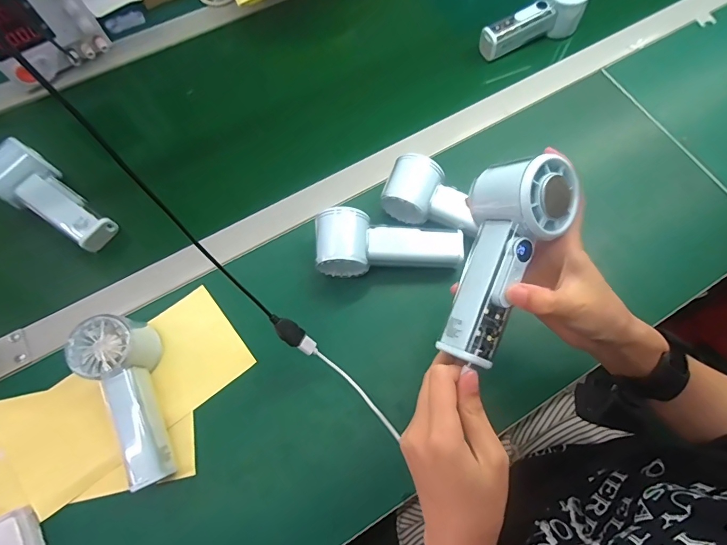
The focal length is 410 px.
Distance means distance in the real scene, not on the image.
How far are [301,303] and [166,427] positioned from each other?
0.168 meters

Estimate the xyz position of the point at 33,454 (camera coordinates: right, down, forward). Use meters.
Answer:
(-0.301, 0.168, 0.403)

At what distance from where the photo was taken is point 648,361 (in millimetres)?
305

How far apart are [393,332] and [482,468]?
19.0cm

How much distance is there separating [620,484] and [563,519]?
0.217 ft

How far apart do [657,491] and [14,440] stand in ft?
1.823

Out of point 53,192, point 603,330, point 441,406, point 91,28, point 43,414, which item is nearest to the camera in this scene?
point 441,406

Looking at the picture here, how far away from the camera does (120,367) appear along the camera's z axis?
37.9cm

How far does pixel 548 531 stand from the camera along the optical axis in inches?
14.22

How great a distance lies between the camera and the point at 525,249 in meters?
0.279

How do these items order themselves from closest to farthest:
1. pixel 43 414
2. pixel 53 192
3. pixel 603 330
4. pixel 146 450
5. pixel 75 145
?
pixel 603 330
pixel 146 450
pixel 43 414
pixel 53 192
pixel 75 145

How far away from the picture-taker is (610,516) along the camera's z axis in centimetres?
34.7

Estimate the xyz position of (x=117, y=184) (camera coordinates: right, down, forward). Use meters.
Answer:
(-0.395, -0.142, 0.701)

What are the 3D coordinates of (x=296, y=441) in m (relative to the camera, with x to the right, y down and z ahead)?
(-0.060, 0.157, 0.389)

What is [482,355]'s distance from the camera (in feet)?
0.906

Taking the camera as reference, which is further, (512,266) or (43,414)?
(43,414)

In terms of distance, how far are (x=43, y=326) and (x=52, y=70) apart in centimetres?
34.0

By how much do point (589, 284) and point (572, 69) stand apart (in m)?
0.431

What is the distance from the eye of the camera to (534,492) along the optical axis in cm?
42.5

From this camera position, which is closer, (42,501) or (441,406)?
(441,406)

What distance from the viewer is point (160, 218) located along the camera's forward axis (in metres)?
0.747

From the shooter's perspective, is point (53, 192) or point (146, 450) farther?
point (53, 192)

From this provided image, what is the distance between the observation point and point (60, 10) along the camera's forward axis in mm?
515
